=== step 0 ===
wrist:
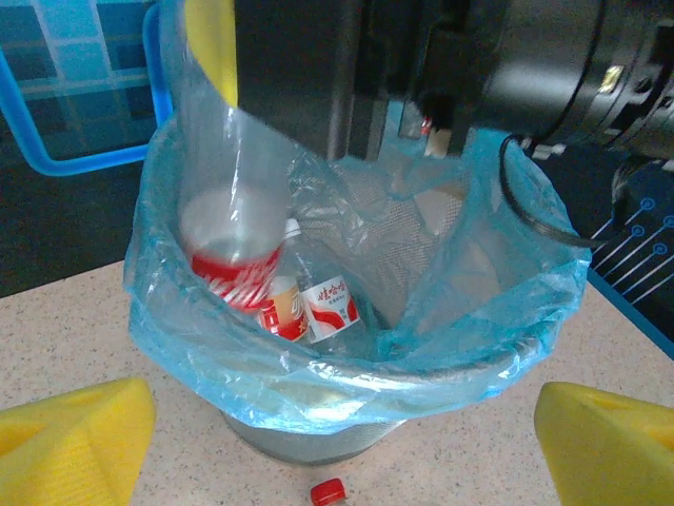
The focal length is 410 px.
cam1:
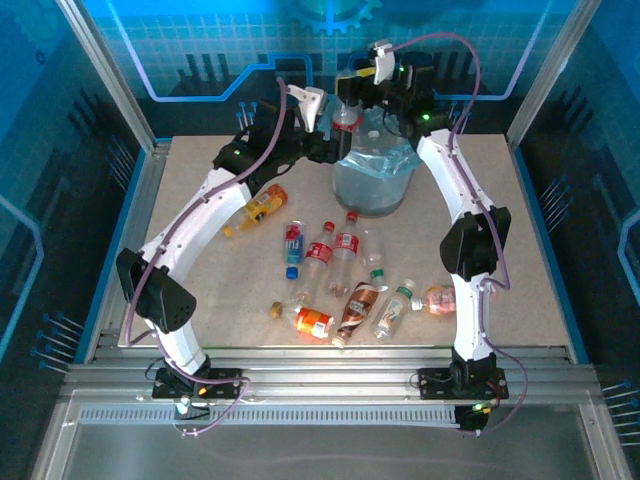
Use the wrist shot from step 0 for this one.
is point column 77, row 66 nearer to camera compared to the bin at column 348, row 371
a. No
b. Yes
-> a. No
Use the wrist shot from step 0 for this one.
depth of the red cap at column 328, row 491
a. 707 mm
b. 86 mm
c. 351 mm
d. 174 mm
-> c. 351 mm
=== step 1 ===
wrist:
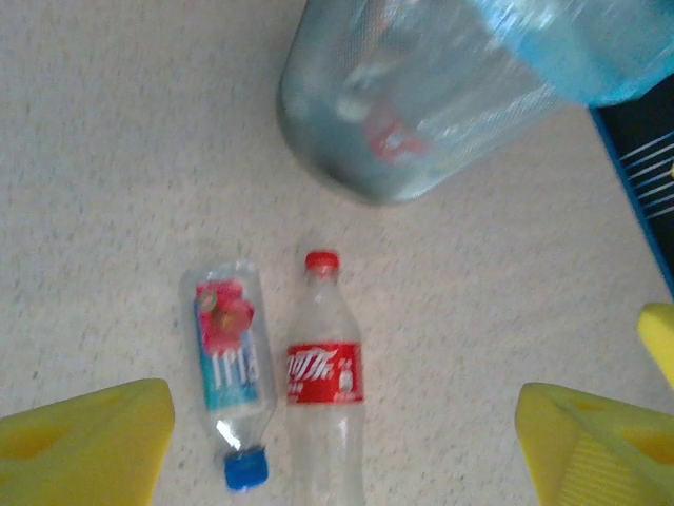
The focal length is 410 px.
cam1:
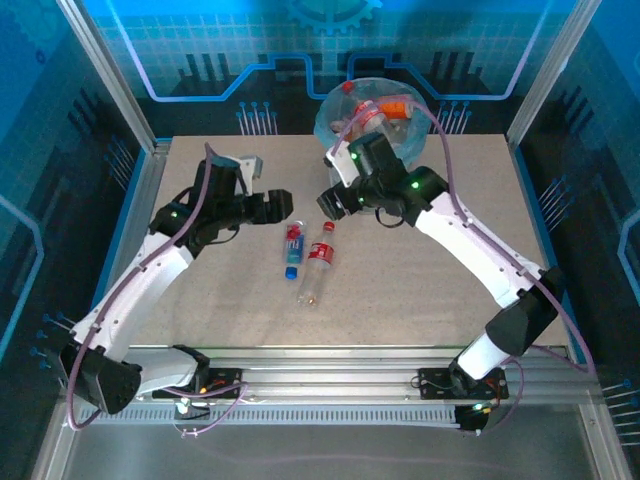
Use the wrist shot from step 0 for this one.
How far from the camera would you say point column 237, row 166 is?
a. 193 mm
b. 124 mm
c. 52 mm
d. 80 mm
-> a. 193 mm
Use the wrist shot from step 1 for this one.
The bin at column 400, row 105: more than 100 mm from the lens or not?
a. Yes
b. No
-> a. Yes
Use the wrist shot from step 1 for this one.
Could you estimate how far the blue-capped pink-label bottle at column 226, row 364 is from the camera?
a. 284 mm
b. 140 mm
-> a. 284 mm
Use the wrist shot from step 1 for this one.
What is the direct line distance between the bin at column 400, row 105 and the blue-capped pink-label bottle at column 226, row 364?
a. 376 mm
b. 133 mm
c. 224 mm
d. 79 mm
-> c. 224 mm
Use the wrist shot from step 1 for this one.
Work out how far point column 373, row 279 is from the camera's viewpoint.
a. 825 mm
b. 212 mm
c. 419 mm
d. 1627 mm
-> c. 419 mm
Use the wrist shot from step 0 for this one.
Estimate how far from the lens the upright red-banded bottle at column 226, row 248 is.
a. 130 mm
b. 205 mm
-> b. 205 mm
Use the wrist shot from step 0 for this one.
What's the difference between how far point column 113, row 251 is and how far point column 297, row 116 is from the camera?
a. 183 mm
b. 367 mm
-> b. 367 mm
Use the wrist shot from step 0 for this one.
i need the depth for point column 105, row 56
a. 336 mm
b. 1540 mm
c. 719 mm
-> a. 336 mm
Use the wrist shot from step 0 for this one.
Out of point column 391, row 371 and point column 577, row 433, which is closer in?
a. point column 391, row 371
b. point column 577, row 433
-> b. point column 577, row 433
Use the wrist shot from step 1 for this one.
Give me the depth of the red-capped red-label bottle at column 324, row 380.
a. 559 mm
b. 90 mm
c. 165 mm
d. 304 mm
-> d. 304 mm
